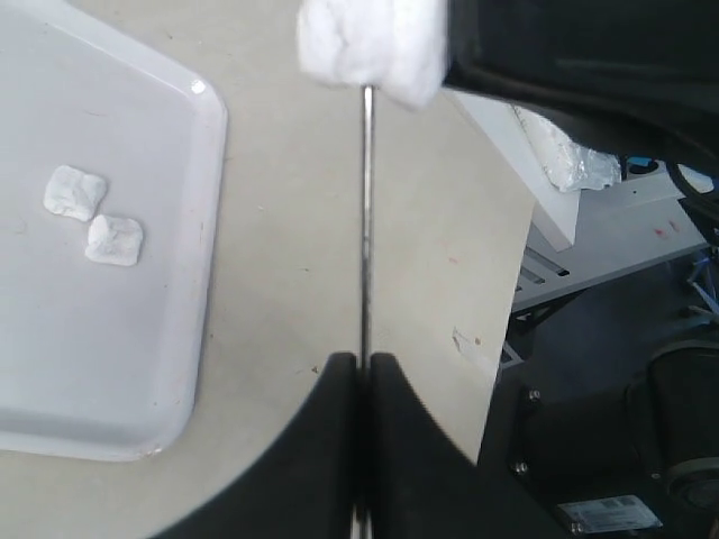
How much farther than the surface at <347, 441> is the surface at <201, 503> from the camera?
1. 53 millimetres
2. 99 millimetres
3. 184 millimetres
3.
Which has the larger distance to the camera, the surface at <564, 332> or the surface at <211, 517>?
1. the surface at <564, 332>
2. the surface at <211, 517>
1.
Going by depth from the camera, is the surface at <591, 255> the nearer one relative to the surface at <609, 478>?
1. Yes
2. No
2.
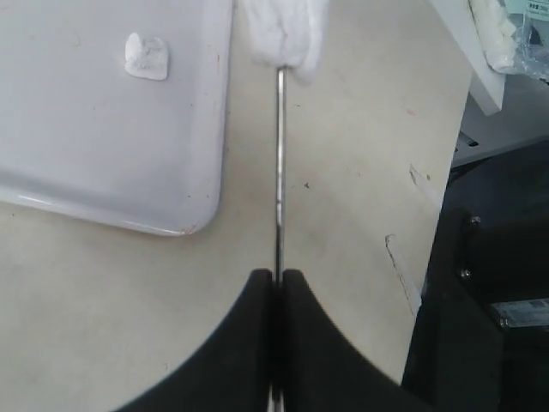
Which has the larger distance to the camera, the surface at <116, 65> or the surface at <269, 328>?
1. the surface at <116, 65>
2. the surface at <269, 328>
1.
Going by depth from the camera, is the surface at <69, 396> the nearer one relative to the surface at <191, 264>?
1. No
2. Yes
2.
